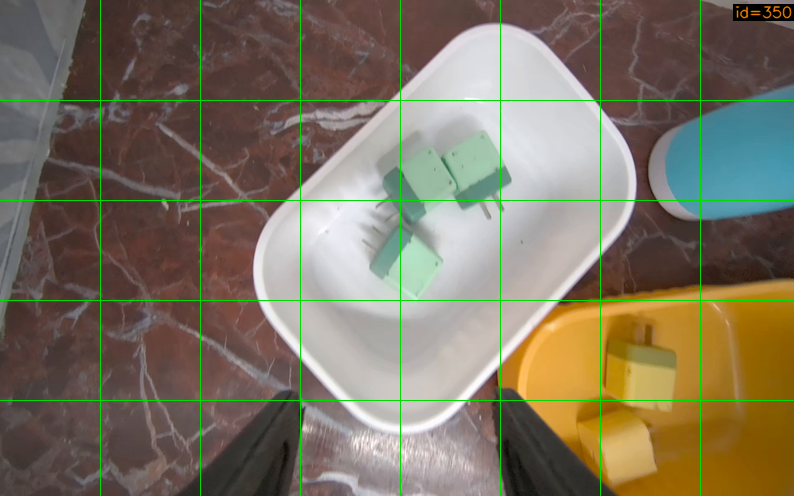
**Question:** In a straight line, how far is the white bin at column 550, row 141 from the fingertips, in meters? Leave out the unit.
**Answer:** 0.225

